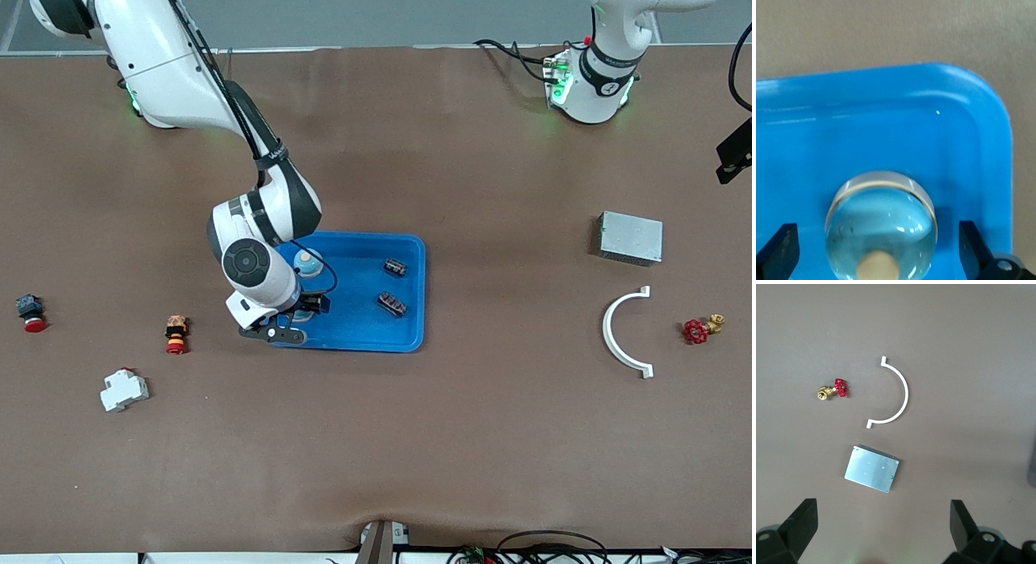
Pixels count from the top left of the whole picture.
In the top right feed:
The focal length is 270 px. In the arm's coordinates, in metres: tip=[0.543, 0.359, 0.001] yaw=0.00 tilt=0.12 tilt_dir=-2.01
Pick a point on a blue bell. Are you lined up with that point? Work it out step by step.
Blue bell: at (881, 232)
Spot straight below the gripper: (879, 227)
Error right in the picture ≈ 0.006 m
Error up in the picture ≈ 0.020 m
Picture right, in the arm's axes = (cos(yaw), sin(yaw)) = (cos(0.00), sin(0.00)) = (1.000, 0.000)
Picture up, in the arm's axes = (-sin(yaw), cos(yaw)) = (0.000, 1.000)
Move = error right · picture right + error up · picture up = 0.006 · (1.000, 0.000) + 0.020 · (0.000, 1.000) = (0.006, 0.020) m
Target = tip + move = (0.543, 0.359) + (0.006, 0.020) = (0.549, 0.379) m
Length of the move = √(0.006² + 0.020²) = 0.021 m
Lined up (within 0.02 m)? 0.021 ≥ 0.02, so no
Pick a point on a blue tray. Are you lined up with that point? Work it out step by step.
Blue tray: at (986, 141)
Spot straight below the gripper: (879, 227)
Error right in the picture ≈ 0.053 m
Error up in the picture ≈ 0.061 m
Picture right, in the arm's axes = (cos(yaw), sin(yaw)) = (cos(0.00), sin(0.00)) = (1.000, 0.000)
Picture up, in the arm's axes = (-sin(yaw), cos(yaw)) = (0.000, 1.000)
Move = error right · picture right + error up · picture up = 0.053 · (1.000, 0.000) + 0.061 · (0.000, 1.000) = (0.053, 0.061) m
Target = tip + move = (0.543, 0.359) + (0.053, 0.061) = (0.596, 0.420) m
Length of the move = √(0.053² + 0.061²) = 0.081 m
Lined up (within 0.02 m)? 0.081 ≥ 0.02, so no
